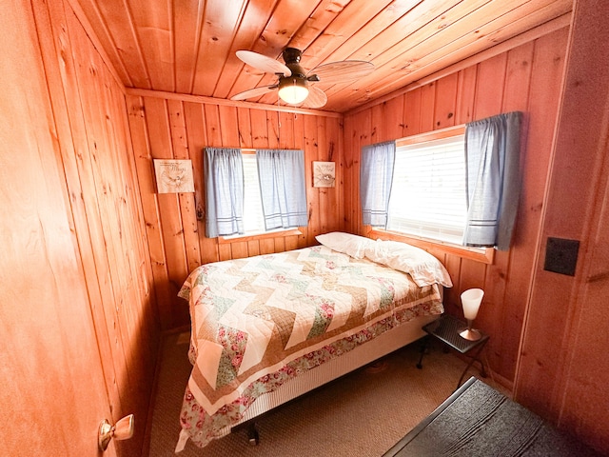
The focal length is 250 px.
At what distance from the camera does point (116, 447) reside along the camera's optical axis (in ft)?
3.18

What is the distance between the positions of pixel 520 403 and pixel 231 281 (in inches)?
72.7

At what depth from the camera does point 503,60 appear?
168 centimetres

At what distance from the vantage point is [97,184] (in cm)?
126

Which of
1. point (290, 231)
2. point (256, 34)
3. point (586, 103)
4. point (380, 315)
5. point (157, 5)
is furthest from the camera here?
point (290, 231)

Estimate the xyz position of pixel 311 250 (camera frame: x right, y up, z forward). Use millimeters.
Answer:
(83, -260, 2861)

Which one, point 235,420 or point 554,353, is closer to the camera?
point 554,353

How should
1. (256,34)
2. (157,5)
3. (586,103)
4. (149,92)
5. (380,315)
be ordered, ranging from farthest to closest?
(149,92) > (380,315) > (256,34) > (157,5) > (586,103)

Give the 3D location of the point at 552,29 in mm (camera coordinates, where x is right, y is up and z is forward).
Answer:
(1449, 1166, 1439)

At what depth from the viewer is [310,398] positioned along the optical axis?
1.79 m

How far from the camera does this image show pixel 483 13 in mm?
1368

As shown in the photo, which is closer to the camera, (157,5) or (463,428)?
(463,428)

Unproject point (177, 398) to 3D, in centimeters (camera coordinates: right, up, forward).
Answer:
(-93, -125, 181)

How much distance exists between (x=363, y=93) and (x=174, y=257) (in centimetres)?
260

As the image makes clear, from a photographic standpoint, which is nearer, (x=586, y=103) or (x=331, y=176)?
(x=586, y=103)

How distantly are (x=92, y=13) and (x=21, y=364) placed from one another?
1.69 m

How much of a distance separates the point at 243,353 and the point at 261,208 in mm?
1833

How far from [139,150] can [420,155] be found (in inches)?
105

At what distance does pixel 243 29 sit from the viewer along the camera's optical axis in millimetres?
1417

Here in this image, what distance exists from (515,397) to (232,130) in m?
2.91

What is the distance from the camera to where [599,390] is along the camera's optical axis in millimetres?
798

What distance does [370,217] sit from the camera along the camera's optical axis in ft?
9.43

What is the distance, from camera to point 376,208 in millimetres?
2797
